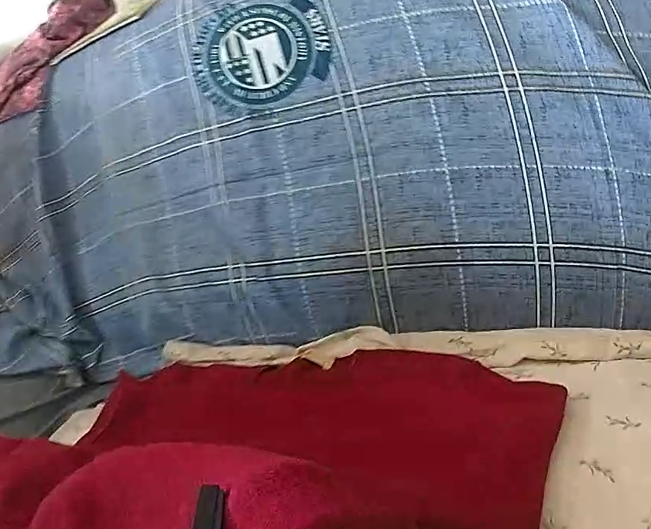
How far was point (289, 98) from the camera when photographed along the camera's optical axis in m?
0.462

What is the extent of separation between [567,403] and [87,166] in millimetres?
586

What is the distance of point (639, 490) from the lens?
8.60 inches

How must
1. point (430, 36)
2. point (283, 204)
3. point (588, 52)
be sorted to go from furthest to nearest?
point (283, 204) > point (430, 36) > point (588, 52)

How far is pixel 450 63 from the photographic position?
0.405 meters

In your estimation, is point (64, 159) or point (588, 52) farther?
point (64, 159)

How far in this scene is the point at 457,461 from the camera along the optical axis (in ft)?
0.873

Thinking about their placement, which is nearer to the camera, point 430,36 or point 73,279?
point 430,36

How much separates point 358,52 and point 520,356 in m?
0.313

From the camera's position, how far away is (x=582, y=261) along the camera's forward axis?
0.382 metres

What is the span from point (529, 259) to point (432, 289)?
0.096 meters

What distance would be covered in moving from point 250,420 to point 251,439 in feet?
0.086

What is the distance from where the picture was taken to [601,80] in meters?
0.351

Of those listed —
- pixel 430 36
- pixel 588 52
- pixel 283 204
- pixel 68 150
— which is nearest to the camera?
pixel 588 52

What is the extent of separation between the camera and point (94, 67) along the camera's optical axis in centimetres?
53.8

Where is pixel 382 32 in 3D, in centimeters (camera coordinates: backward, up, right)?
(-42.2, 22.7, 6.2)

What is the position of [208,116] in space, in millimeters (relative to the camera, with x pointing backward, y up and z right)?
(-490, 165, -119)

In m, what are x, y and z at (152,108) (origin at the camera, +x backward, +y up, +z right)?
(-0.512, 0.190, -0.190)

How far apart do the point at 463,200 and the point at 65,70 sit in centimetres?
54.3

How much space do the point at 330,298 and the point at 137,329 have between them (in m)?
0.256

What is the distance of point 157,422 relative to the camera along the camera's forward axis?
378mm

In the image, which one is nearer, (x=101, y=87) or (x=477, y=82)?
(x=477, y=82)

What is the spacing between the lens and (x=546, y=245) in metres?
0.392
